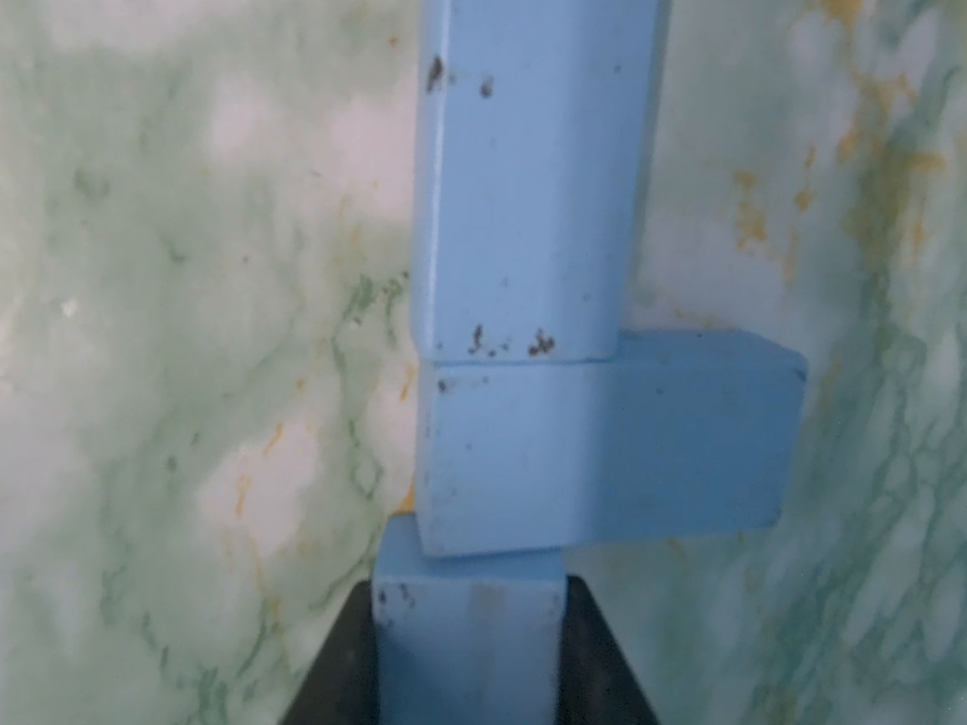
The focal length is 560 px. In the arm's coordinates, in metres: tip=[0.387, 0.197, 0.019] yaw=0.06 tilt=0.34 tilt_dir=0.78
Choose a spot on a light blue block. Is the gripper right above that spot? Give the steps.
Light blue block: pixel (468, 670)
Going straight down, the gripper lands at: (449, 612)
Offset right in the picture ≈ 0.000 m
Offset up in the picture ≈ 0.000 m
Picture right, in the arm's axes = (cos(yaw), sin(yaw)) = (cos(0.06), sin(0.06)) = (0.998, 0.060)
Picture up, in the arm's axes = (-sin(yaw), cos(yaw)) = (-0.060, 0.998)
Move = offset right × picture right + offset up × picture up = 0.000 × (0.998, 0.060) + 0.000 × (-0.060, 0.998) = (0.000, 0.000) m
Target = tip + move = (0.387, 0.197) + (0.000, 0.000) = (0.387, 0.197) m
Length of the move = √(0.000² + 0.000²) = 0.000 m
Lined up (within 0.02 m)? 0.000 < 0.02, so yes
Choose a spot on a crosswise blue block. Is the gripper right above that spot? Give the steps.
Crosswise blue block: pixel (612, 444)
Going straight down, the gripper lands at: (449, 612)
Offset right in the picture ≈ 0.024 m
Offset up in the picture ≈ 0.031 m
Picture right, in the arm's axes = (cos(yaw), sin(yaw)) = (cos(0.06), sin(0.06)) = (0.998, 0.060)
Picture up, in the arm's axes = (-sin(yaw), cos(yaw)) = (-0.060, 0.998)
Move = offset right × picture right + offset up × picture up = 0.024 × (0.998, 0.060) + 0.031 × (-0.060, 0.998) = (0.022, 0.032) m
Target = tip + move = (0.387, 0.197) + (0.022, 0.032) = (0.409, 0.229) m
Length of the move = √(0.022² + 0.032²) = 0.039 m
Lined up (within 0.02 m)? 0.039 ≥ 0.02, so no
